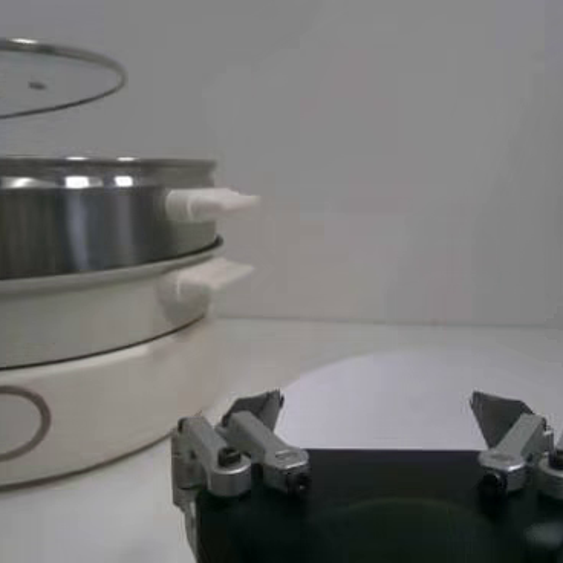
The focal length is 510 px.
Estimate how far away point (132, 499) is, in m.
0.334
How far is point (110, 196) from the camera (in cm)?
33.3
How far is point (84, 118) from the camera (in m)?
0.709
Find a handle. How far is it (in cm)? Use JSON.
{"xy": [193, 205], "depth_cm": 36.7}
